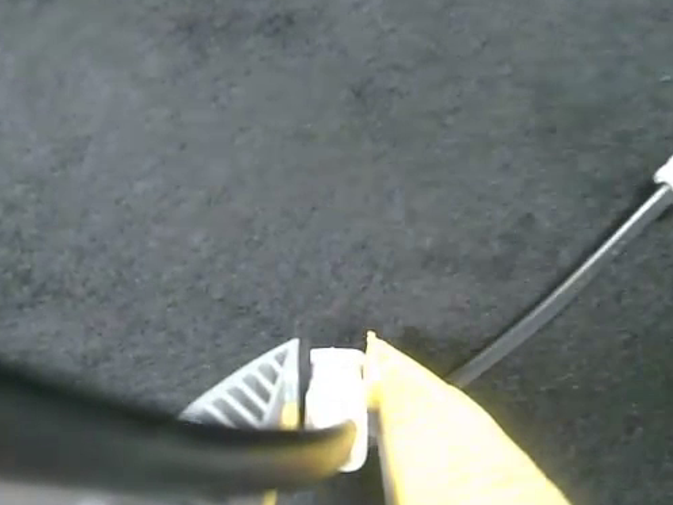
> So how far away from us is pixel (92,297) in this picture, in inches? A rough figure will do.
about 5 inches
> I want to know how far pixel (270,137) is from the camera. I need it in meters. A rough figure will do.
about 0.12 meters
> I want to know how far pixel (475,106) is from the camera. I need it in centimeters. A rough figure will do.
about 12 centimeters
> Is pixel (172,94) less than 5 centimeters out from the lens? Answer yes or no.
no
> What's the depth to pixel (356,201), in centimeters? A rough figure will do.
about 12 centimeters
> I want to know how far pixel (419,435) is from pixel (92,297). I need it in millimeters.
about 72 millimeters
